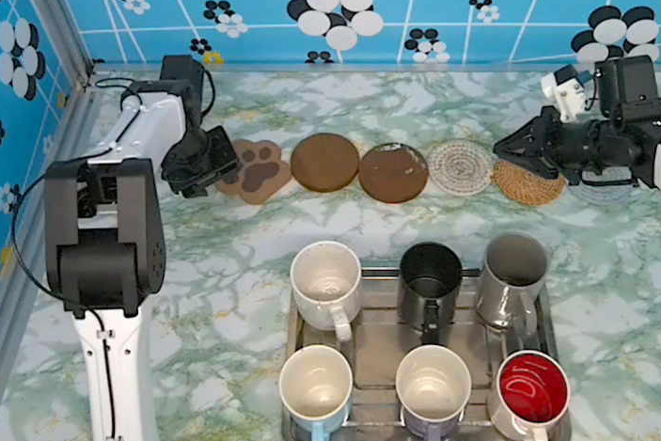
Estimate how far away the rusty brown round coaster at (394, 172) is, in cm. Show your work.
Real size ≈ 11.0 cm
Opposite edges: (358, 172), (429, 172)
Size in the image = 429 - 358 = 71 px
Focal length ≈ 690 px
Depth = focal length × real size / size in the image = 690 × 11.0 / 71 = 106.9 cm
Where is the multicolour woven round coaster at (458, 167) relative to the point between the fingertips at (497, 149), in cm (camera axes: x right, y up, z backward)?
-3.3, -3.2, -15.6
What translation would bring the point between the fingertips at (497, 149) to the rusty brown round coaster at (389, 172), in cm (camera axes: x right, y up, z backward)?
-14.0, -4.0, -15.7
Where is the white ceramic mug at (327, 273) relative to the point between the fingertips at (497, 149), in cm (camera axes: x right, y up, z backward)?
-22.9, -16.7, -1.1
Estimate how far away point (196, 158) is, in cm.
92.7
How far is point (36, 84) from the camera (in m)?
1.133
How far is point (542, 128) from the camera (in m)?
0.831
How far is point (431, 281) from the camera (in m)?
0.944
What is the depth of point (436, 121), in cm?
115.7
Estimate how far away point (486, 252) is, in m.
0.873
